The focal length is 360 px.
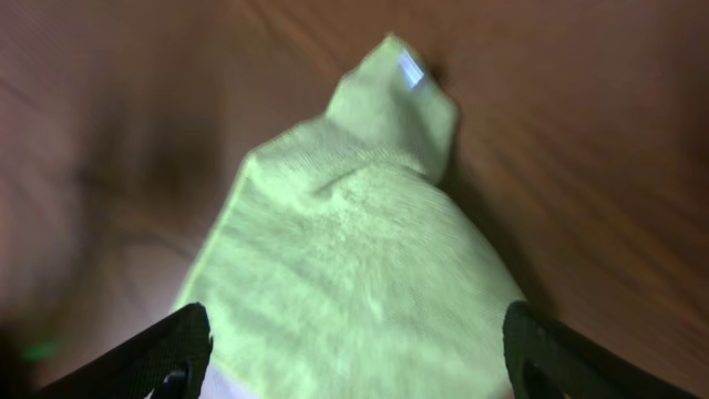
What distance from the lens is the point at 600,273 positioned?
0.24 m

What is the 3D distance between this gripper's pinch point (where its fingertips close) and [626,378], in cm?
5.8

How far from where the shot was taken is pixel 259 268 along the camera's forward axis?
0.948 feet

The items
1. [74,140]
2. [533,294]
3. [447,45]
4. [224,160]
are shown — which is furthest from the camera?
[74,140]

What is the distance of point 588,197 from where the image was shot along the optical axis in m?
0.25

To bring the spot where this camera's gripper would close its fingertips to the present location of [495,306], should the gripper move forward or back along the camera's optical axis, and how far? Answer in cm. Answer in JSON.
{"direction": "forward", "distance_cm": 12.3}

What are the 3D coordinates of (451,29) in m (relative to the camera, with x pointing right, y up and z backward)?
(0.078, 0.131, -0.278)

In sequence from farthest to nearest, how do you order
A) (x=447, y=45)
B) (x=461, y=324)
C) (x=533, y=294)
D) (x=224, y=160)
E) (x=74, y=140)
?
(x=74, y=140) > (x=224, y=160) > (x=447, y=45) > (x=533, y=294) > (x=461, y=324)

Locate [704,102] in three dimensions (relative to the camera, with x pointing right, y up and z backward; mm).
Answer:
(235, 64, -238)

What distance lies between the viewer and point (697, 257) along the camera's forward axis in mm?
230

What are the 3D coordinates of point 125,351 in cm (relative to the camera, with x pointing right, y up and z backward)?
(-4.4, -3.0, -6.9)

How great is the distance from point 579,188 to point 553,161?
1.01 inches

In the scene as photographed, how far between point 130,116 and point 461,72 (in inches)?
11.67

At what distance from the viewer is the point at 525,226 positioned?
9.95 inches

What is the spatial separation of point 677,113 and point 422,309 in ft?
0.71

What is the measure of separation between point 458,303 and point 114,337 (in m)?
0.29

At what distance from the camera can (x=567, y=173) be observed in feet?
0.82

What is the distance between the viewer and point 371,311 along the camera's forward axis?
25.8cm

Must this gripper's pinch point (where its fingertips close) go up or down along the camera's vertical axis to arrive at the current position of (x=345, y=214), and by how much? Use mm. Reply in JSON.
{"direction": "up", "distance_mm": 23}

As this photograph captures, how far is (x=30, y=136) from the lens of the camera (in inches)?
13.95

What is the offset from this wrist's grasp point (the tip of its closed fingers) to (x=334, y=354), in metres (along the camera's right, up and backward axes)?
(-0.013, -0.081, -0.172)

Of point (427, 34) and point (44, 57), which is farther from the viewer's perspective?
point (44, 57)

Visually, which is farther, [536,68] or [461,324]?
[536,68]

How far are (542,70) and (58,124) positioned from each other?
17.20 inches

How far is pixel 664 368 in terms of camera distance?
0.746 ft

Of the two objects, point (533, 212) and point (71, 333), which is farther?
point (71, 333)
